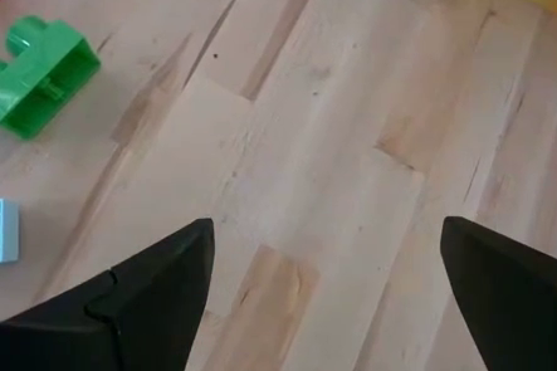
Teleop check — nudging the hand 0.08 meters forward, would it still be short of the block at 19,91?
Yes.
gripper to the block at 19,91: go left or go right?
Left.
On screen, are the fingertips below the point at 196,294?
No.
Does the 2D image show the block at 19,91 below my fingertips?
No.
